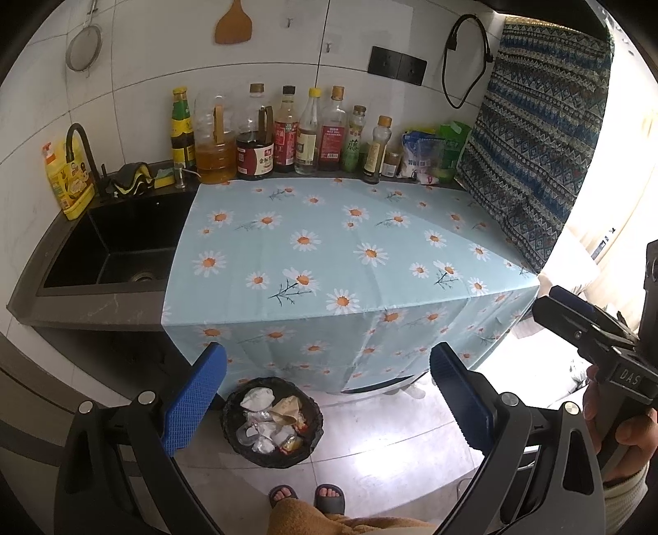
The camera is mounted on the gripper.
Give me the range from the camera to point x=191, y=163. No need to be exact.

574 millimeters

Please tell me the depth of point x=370, y=229 as seen from the camera. No need to be exact.

545 millimeters

Range to point x=530, y=245? No need to be exact.

547 millimeters

How far is point x=483, y=282 from me, looking through this camera? No need to be exact.

488 millimeters

